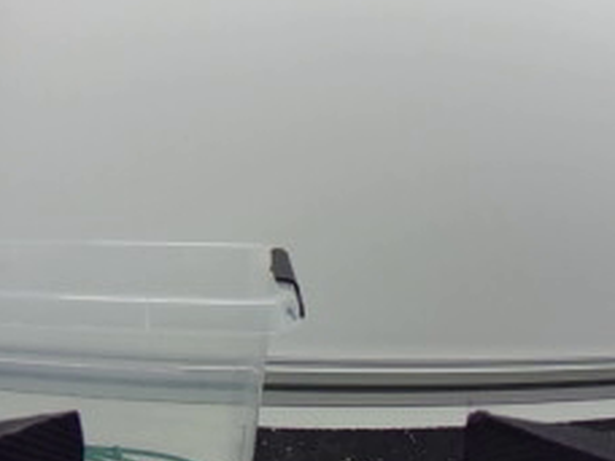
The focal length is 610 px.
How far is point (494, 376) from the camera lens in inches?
24.07

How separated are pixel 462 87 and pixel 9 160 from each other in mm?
482

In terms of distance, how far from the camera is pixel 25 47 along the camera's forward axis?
57.5 cm

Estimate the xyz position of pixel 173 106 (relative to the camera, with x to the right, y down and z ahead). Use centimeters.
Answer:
(-13.3, -12.6, 59.7)

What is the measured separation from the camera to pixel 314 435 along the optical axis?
49.6 cm

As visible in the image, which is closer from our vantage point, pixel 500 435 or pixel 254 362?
pixel 500 435

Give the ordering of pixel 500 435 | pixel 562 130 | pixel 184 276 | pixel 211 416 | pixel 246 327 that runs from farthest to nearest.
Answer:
pixel 562 130 → pixel 184 276 → pixel 211 416 → pixel 246 327 → pixel 500 435

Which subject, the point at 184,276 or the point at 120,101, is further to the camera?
the point at 120,101

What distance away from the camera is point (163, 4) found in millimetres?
581

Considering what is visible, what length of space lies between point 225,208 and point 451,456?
0.325m

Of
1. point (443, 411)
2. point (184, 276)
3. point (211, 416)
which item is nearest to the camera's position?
point (211, 416)

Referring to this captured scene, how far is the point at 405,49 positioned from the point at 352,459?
1.315 feet

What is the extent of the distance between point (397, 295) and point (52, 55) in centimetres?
44.3

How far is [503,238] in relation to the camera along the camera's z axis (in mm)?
640

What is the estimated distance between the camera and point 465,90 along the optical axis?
2.022 feet

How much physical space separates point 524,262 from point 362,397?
23.2 centimetres

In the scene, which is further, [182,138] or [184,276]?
[182,138]

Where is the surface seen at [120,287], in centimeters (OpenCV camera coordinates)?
(-13.9, 4.1, 43.8)

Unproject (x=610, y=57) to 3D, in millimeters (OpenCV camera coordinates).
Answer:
(348, -201, 622)

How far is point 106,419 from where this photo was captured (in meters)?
0.312

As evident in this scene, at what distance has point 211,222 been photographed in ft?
2.020

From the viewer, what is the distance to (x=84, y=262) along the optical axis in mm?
439

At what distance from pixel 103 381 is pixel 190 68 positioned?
382 millimetres
